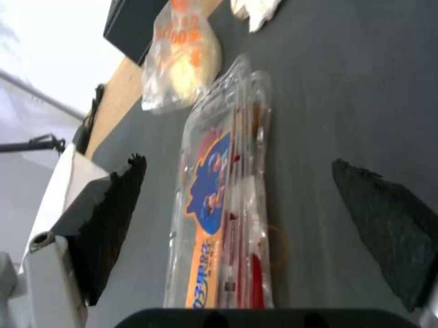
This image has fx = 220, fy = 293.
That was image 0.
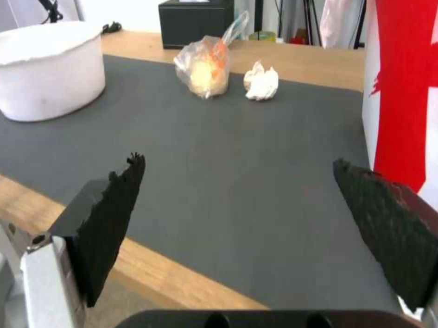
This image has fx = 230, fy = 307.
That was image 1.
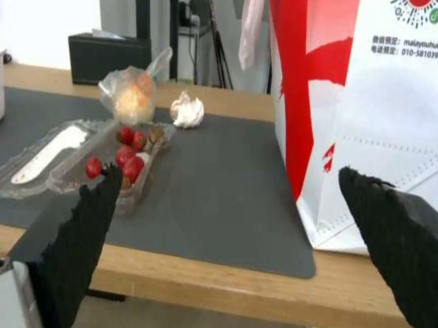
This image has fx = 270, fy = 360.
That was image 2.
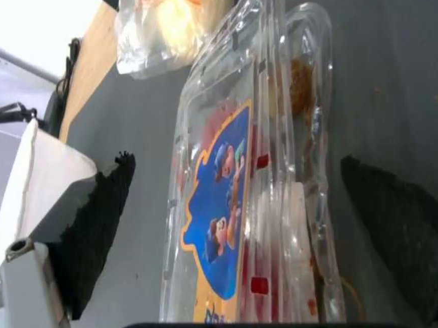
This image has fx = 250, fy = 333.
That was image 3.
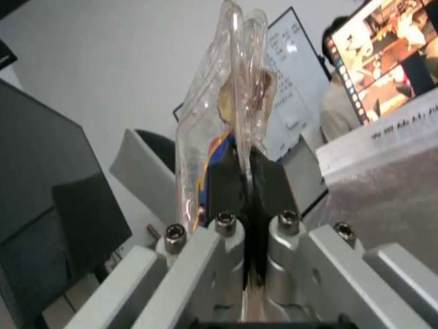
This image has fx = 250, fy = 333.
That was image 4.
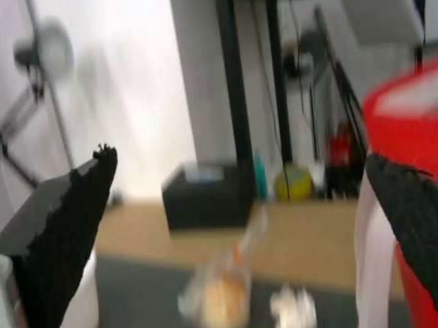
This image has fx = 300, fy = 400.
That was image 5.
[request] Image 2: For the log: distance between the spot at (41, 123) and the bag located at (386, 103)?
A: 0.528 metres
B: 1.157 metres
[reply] A: 0.528 metres
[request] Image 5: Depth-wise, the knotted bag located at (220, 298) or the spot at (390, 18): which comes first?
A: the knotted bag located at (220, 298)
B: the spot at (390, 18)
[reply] A: the knotted bag located at (220, 298)
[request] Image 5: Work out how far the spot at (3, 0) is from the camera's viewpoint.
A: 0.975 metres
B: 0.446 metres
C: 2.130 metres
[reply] A: 0.975 metres
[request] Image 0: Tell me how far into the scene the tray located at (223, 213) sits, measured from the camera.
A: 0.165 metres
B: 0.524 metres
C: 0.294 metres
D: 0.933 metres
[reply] A: 0.165 metres
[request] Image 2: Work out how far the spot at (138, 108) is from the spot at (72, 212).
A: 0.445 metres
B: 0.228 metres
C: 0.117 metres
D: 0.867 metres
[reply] A: 0.445 metres
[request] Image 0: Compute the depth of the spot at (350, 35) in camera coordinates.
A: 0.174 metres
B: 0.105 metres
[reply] A: 0.174 metres
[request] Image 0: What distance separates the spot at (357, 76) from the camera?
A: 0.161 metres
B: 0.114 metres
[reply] A: 0.161 metres
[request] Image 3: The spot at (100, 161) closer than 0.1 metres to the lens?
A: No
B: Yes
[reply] A: No
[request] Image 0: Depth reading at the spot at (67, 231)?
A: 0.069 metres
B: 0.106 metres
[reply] A: 0.069 metres
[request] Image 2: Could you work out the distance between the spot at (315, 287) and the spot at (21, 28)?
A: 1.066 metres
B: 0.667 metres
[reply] A: 1.066 metres
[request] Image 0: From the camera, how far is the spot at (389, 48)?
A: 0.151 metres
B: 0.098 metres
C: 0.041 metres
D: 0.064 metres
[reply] A: 0.151 metres
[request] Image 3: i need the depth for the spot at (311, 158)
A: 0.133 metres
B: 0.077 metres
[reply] A: 0.133 metres
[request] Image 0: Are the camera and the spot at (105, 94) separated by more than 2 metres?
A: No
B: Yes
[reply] A: No
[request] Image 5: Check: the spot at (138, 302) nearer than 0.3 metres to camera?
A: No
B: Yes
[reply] A: No
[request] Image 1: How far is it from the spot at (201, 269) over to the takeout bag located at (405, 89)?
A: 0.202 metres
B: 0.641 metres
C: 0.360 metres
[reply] A: 0.202 metres
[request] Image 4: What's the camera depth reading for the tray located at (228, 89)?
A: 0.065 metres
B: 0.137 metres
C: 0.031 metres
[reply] B: 0.137 metres
